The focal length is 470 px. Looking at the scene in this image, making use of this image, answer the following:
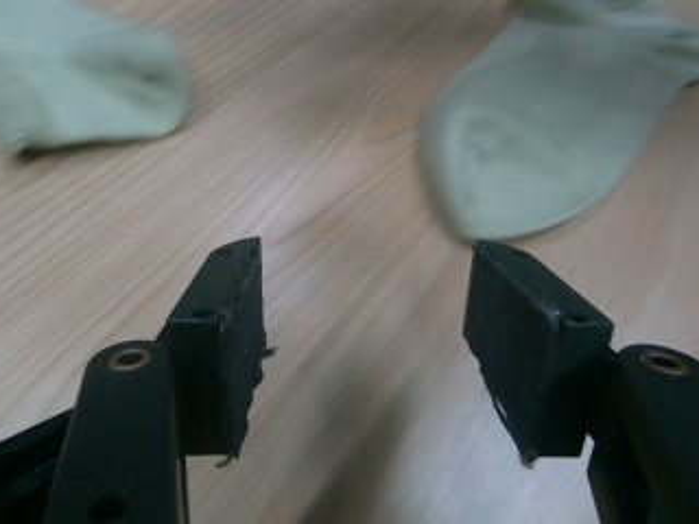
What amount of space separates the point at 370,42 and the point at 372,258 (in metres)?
0.116

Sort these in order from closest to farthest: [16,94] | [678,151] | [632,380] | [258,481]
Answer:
[632,380]
[258,481]
[16,94]
[678,151]

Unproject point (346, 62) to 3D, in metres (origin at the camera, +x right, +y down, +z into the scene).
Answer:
(-0.002, -0.085, 0.200)

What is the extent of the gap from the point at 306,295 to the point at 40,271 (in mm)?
75

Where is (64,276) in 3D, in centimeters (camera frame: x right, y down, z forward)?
(-8.0, 0.4, 12.8)

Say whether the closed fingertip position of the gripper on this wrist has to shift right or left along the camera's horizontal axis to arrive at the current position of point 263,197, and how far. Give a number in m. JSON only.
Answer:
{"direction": "left", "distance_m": 0.032}

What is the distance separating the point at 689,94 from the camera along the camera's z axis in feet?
0.719

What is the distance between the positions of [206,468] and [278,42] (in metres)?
0.171

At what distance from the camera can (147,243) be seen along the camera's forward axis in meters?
0.137

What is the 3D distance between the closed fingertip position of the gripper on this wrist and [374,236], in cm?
4.1

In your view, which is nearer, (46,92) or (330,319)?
(330,319)

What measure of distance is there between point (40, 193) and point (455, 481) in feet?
0.477

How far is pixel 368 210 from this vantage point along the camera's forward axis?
0.157 metres

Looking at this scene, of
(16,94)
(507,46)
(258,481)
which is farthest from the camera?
(507,46)

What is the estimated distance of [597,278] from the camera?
0.154 metres

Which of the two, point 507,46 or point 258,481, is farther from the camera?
point 507,46

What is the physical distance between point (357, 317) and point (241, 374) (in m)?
0.060

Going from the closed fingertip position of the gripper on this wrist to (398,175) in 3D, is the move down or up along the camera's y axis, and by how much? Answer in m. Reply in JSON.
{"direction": "up", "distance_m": 0.037}

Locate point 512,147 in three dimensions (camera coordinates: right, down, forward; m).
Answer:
(0.061, -0.043, 0.180)

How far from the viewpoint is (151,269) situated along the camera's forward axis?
13.3cm

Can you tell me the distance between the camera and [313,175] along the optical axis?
16.2 cm

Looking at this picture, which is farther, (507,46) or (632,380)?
(507,46)

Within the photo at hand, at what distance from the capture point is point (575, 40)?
22.9cm

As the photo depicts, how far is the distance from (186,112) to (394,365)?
0.117m

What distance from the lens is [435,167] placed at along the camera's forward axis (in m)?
0.172

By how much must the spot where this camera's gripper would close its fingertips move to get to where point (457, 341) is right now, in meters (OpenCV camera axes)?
(0.026, 0.016, 0.022)

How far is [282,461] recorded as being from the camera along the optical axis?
0.363 ft
